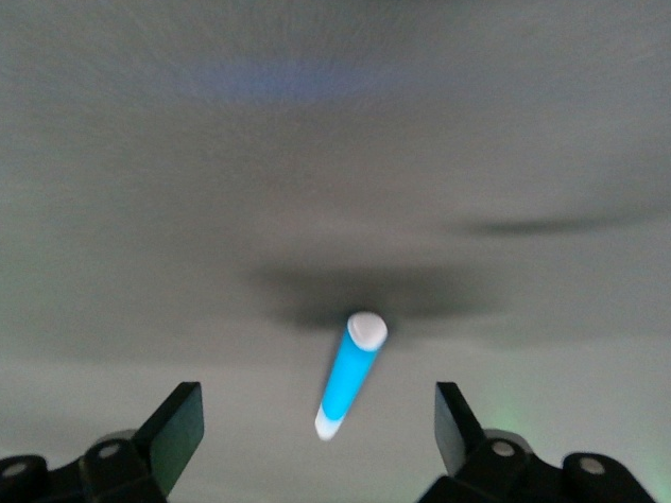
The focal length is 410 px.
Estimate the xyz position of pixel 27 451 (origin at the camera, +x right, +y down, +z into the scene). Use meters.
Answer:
(-0.304, 0.197, 0.402)

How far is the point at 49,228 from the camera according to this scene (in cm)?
13.5

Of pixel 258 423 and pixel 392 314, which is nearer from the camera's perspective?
pixel 392 314

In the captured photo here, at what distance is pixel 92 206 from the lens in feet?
0.409

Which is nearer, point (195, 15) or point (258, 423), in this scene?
point (195, 15)

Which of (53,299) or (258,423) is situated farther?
(258,423)

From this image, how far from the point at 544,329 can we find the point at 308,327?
0.298ft

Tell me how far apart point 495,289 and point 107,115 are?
0.408 feet

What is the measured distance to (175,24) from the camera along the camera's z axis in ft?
0.269

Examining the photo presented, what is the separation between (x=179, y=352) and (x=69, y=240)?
0.267 feet

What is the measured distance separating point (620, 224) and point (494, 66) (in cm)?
6.1

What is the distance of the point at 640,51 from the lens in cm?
7.7

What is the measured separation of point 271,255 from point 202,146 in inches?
1.70

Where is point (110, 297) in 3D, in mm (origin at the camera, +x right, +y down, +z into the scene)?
(-91, 19, 165)

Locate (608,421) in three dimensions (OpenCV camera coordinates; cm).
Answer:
(14.5, 9.0, 21.5)

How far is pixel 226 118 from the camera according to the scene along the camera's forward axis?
3.83 inches

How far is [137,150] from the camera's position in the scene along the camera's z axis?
107 mm

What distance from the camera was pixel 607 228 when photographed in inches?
4.41

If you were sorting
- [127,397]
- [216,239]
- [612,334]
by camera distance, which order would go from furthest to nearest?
[127,397] > [612,334] > [216,239]

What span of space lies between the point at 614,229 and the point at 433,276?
0.171 feet

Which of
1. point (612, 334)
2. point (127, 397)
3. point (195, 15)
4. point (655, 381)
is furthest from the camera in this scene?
point (127, 397)

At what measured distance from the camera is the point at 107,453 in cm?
10.5

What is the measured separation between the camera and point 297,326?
16.9 cm
